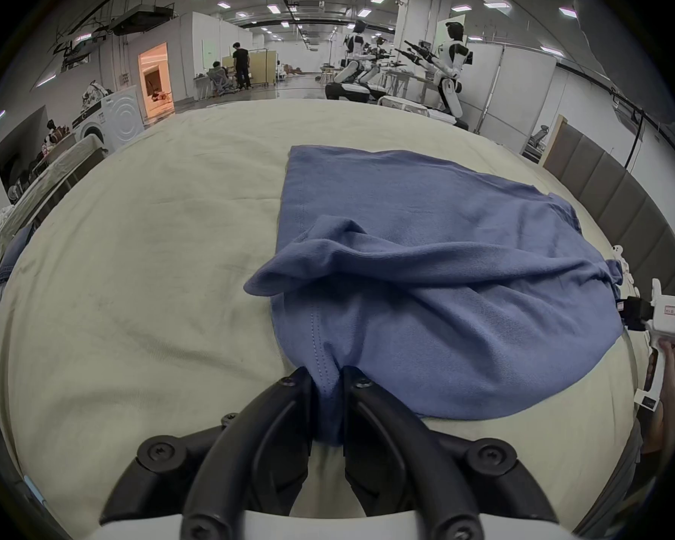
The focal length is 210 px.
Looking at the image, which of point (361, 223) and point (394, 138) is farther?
point (394, 138)

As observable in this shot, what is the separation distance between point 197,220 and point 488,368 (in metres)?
0.259

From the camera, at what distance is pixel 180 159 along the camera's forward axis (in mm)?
242

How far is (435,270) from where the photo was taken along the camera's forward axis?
15.7 cm

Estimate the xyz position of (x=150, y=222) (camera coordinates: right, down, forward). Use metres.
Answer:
(-0.177, -0.047, 0.150)

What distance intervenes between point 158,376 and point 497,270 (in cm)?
26.7

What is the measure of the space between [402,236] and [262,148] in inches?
8.82

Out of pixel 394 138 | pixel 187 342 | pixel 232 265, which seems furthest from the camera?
pixel 394 138

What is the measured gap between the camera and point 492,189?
0.304 metres

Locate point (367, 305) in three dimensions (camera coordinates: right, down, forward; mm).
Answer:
(22, 26, 153)

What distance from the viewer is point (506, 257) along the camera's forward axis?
0.171 m

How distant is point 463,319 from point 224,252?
0.590 ft

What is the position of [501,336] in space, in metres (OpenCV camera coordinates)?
(0.135, 0.053, 0.137)

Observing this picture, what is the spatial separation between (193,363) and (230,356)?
22 mm

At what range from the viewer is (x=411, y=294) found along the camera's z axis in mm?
160

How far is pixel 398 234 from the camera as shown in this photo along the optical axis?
7.76 inches

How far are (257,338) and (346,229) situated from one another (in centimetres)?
11.3

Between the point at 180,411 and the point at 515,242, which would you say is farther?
the point at 515,242

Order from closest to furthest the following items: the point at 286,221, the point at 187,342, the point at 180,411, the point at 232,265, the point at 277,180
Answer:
1. the point at 180,411
2. the point at 187,342
3. the point at 232,265
4. the point at 286,221
5. the point at 277,180

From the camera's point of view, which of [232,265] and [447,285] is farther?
[447,285]

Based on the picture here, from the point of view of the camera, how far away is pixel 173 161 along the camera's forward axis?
239 millimetres

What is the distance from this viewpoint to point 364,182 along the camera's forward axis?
21.1cm

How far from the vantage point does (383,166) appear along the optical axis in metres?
0.236
